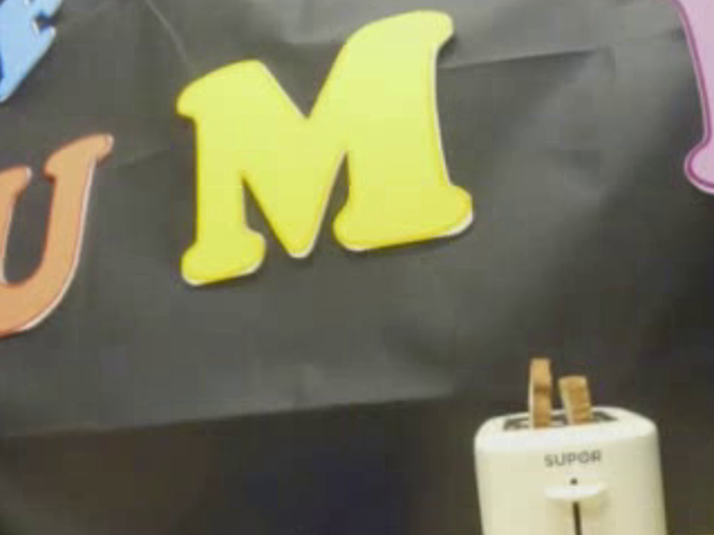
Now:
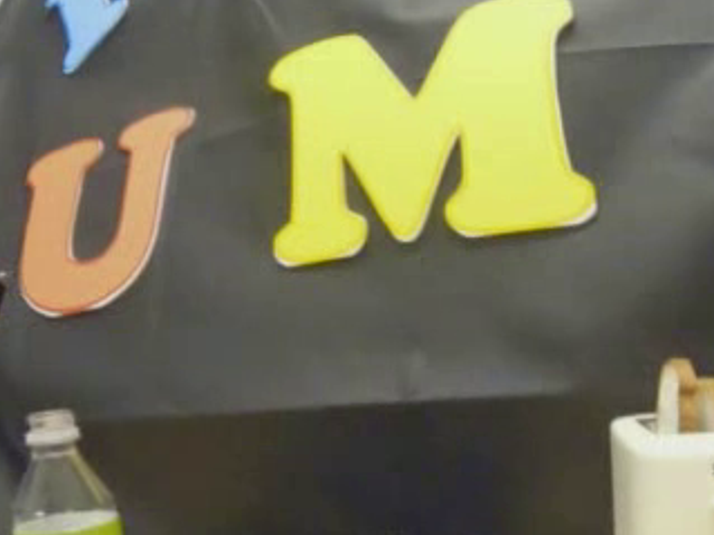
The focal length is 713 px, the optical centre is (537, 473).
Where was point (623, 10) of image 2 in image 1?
[503, 22]
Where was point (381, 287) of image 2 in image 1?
[279, 301]
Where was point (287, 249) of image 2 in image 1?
[194, 268]
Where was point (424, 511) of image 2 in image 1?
[330, 515]
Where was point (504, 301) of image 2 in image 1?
[391, 310]
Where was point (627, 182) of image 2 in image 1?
[502, 190]
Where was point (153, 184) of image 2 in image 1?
[75, 208]
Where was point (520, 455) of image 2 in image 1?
[413, 459]
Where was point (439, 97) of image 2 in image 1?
[329, 117]
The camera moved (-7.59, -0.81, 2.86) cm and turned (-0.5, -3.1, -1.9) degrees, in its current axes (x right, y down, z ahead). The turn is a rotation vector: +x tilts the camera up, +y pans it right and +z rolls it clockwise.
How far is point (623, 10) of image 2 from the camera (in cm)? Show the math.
Match in image 1: (503, 22)
Lens distortion: too large to triangulate
Estimated depth: about 59.7 cm
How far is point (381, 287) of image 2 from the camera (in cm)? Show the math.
Match in image 1: (279, 301)
Lens distortion: too large to triangulate
Estimated depth: about 71.1 cm
